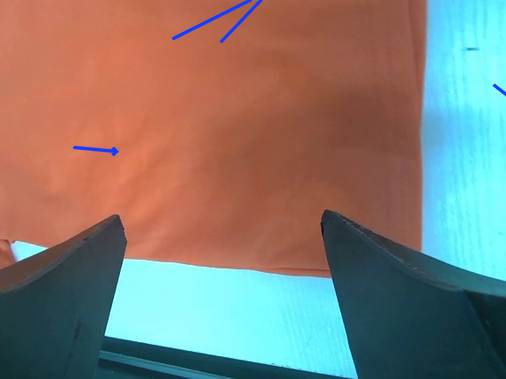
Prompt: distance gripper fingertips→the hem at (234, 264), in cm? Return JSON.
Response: {"estimate_cm": 9}

